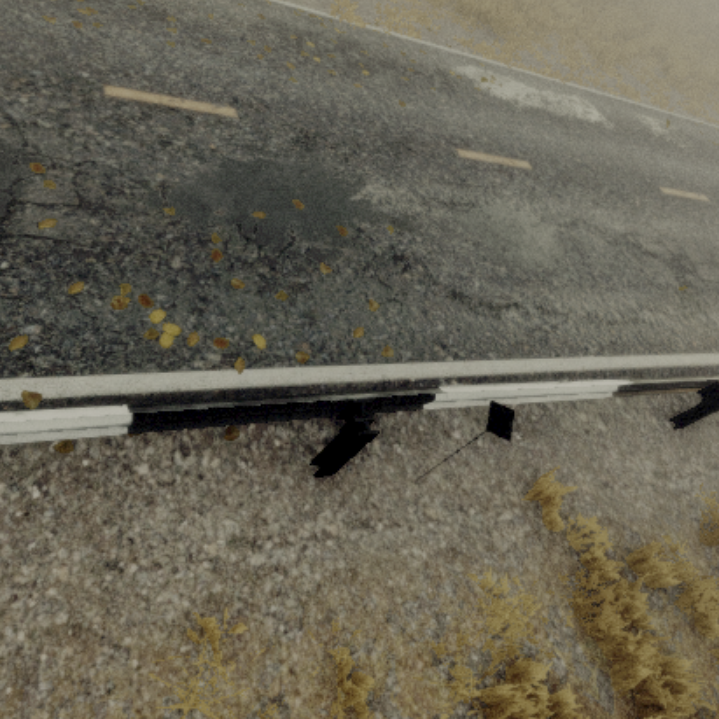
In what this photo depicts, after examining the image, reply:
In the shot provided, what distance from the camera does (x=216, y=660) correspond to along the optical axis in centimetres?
369

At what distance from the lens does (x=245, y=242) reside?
5591mm

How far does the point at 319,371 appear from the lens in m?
5.27

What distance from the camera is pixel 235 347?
497cm

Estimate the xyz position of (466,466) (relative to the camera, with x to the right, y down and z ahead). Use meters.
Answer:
(1.01, 1.00, 5.68)

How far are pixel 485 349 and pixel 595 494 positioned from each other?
6.07ft

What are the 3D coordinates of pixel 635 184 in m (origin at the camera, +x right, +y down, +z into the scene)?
(5.13, -3.32, 10.60)

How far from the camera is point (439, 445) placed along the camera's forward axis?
5.66m

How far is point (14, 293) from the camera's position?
167 inches

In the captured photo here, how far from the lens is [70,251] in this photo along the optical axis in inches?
183

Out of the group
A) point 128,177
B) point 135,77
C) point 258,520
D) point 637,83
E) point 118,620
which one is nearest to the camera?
point 118,620

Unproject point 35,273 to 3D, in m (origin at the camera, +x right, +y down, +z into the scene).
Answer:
(-2.69, -0.72, 4.40)

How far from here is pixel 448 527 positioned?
5239 millimetres

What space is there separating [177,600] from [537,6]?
15865mm

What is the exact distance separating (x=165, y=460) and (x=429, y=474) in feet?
7.94

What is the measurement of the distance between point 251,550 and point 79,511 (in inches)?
49.9

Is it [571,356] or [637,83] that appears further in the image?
[637,83]

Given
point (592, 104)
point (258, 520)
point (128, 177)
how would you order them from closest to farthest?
point (258, 520), point (128, 177), point (592, 104)

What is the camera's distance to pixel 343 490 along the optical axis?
4.95 metres

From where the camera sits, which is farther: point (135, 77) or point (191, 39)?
point (191, 39)

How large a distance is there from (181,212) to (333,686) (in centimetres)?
424

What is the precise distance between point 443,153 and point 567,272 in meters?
2.48

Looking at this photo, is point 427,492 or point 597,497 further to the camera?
point 597,497
